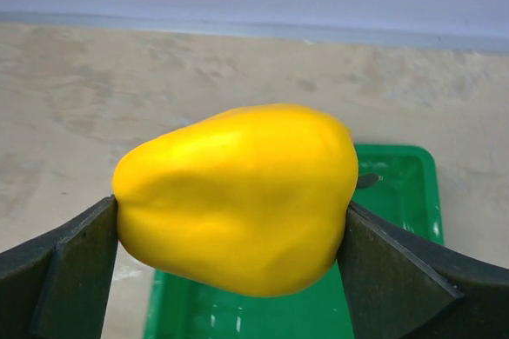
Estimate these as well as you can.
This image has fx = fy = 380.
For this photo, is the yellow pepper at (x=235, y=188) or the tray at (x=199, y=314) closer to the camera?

yellow pepper

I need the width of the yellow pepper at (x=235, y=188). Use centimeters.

8.0

